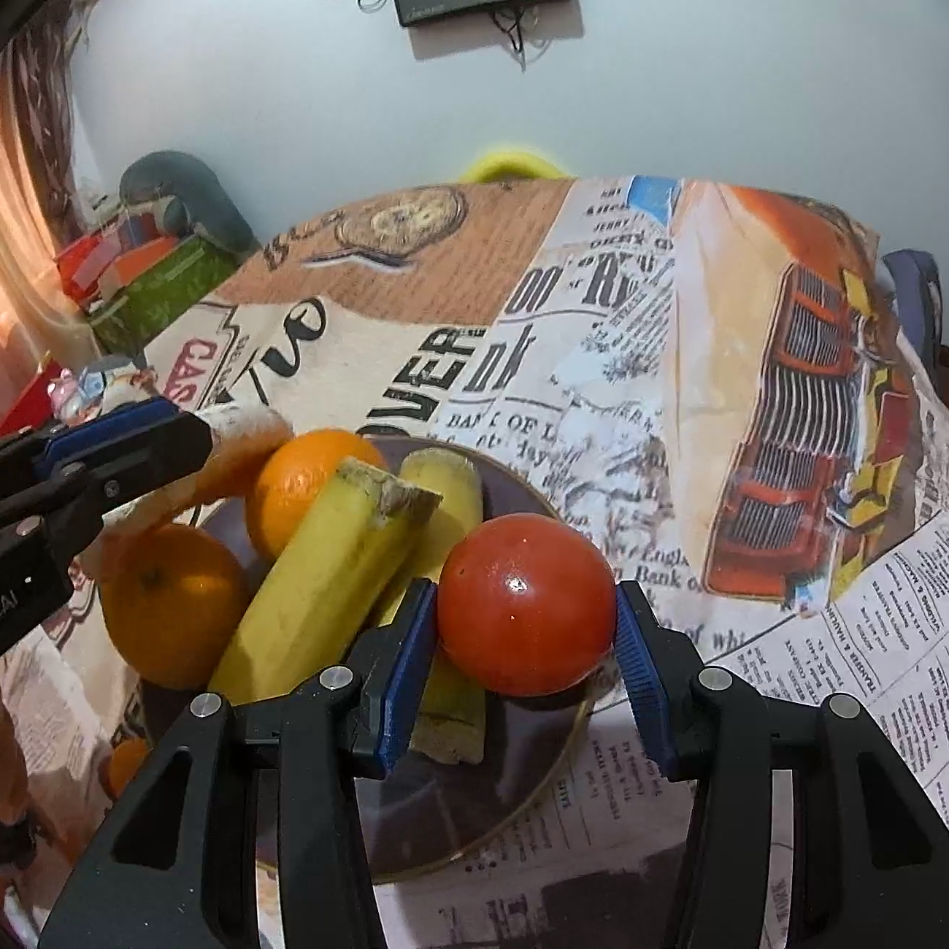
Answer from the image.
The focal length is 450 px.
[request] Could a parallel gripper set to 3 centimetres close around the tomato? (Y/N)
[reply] N
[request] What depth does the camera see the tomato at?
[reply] The tomato appears at a camera distance of 10.2 centimetres.
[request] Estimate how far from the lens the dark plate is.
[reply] From where the picture was taken, the dark plate is about 11.0 centimetres away.
